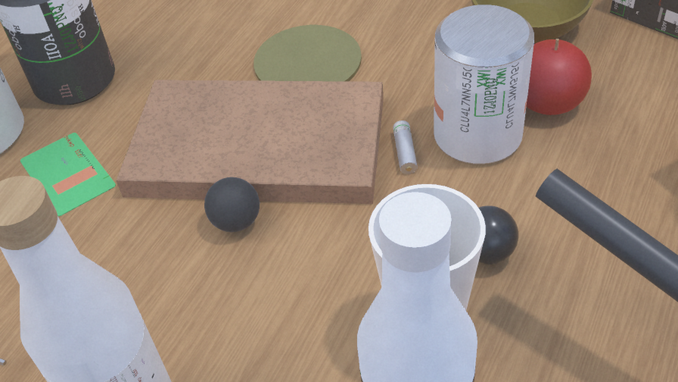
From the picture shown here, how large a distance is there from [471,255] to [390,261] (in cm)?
14.7

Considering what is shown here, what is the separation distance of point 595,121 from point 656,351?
22.4 cm

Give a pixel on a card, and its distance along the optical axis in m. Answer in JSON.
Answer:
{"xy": [68, 173], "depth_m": 0.706}

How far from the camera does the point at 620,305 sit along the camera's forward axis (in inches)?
22.66

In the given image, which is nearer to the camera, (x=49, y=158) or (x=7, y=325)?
(x=7, y=325)

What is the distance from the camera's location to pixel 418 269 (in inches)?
13.51

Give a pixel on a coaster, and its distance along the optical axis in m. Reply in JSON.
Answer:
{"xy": [308, 55], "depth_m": 0.783}

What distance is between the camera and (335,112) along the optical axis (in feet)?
2.294

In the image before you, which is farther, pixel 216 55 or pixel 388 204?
pixel 216 55

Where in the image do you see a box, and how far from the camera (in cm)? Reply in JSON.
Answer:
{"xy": [257, 140], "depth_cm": 68.4}

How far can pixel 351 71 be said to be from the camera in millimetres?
762

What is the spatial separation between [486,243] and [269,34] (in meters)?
0.351

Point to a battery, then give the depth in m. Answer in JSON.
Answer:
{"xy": [405, 147], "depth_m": 0.676}

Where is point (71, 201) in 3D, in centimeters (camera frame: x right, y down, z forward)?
(-22.2, 0.9, 68.3)

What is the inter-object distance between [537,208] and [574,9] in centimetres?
24.3

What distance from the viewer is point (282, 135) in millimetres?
686

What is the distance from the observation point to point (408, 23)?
2.661ft

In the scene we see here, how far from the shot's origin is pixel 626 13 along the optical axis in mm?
783

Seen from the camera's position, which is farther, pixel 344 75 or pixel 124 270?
pixel 344 75

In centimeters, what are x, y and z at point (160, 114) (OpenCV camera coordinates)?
(-15.5, -6.6, 71.5)

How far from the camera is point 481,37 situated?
2.007 ft
